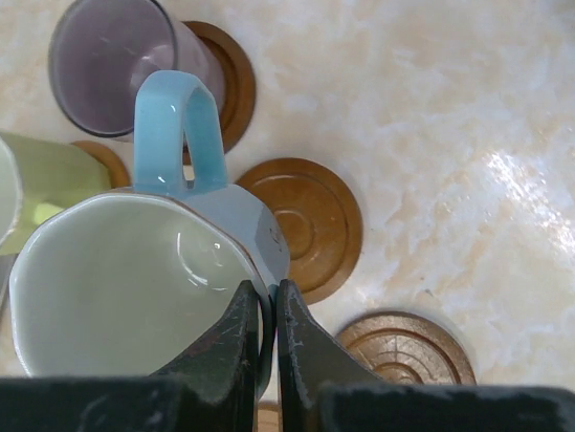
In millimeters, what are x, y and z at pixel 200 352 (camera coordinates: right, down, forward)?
(-17, 26, 86)

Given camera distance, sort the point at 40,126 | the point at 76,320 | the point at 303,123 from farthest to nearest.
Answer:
1. the point at 40,126
2. the point at 303,123
3. the point at 76,320

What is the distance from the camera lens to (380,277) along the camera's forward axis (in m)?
0.328

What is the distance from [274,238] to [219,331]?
7.2 cm

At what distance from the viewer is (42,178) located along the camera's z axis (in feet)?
0.911

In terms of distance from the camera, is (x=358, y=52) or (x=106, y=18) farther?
(x=358, y=52)

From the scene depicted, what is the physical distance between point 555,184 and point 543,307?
0.271ft

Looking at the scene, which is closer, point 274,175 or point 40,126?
point 274,175

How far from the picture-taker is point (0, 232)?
27.5cm

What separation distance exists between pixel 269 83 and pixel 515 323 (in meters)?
0.245

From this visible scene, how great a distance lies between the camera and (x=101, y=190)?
351 millimetres

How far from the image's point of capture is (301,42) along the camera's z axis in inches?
13.31

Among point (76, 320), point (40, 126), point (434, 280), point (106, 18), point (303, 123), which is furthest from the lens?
point (40, 126)

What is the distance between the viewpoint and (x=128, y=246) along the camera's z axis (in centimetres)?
16.0

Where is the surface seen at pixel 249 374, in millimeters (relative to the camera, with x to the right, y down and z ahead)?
(-6, 27, 76)

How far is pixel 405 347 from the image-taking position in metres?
0.320

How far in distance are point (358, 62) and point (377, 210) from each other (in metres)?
0.107

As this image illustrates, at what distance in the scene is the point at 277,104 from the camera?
1.128 ft

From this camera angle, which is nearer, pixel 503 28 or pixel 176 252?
pixel 176 252

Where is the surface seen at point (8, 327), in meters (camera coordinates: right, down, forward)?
(-0.259, 0.104, 0.412)

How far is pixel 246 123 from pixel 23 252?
235 millimetres

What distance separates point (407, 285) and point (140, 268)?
0.695 feet

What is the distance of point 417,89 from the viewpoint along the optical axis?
31.9cm
